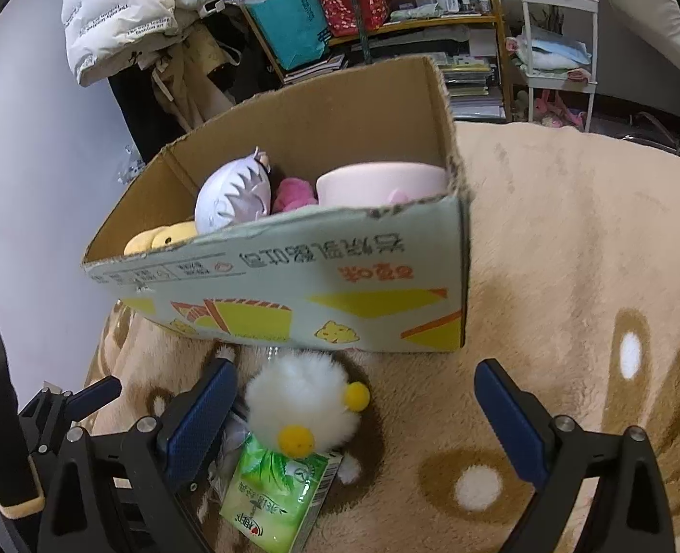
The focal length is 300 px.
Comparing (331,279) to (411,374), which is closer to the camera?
(331,279)

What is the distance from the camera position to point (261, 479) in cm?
12.9

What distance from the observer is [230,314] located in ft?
0.492

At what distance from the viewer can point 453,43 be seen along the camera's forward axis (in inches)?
24.59

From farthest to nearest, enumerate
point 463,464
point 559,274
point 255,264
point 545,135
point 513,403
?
point 545,135 > point 559,274 > point 463,464 > point 255,264 > point 513,403

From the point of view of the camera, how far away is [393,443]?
142mm

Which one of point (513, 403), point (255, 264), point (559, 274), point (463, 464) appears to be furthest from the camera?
point (559, 274)

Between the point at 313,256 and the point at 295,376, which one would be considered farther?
the point at 295,376

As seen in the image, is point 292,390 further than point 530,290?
No

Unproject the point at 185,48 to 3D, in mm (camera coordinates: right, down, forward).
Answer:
(-495, -708, 629)

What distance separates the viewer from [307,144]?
21.1 centimetres

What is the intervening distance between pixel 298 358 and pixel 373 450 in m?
0.067

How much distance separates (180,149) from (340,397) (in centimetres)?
24.6

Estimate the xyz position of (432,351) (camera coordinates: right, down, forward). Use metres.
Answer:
(0.050, 0.040, 0.152)

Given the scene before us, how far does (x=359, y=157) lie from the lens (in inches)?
8.40

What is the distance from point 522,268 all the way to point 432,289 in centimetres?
10.6

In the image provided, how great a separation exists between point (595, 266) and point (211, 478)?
30.0 centimetres

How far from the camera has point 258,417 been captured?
0.131m

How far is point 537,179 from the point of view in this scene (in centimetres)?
19.3

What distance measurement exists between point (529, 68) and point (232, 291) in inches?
30.21

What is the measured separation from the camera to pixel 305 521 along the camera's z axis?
0.116m

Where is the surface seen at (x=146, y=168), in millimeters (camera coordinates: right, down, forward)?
(-173, -96, 211)

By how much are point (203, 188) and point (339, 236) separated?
128mm
